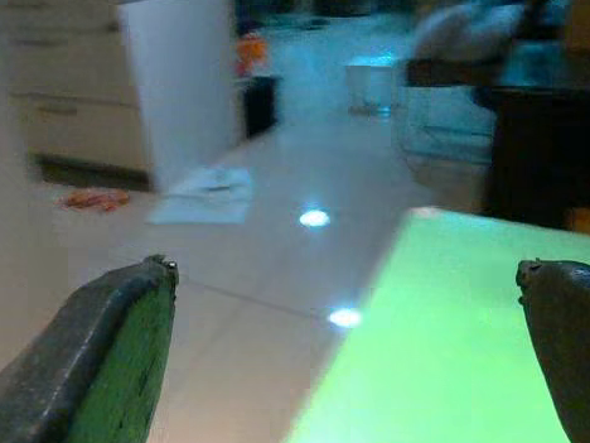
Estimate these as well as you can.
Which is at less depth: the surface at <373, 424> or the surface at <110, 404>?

The surface at <110, 404>

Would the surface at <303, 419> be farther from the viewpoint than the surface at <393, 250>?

No

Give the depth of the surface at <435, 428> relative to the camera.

13.3 inches

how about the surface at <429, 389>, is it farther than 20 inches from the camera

No

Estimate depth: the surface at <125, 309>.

3.0 inches

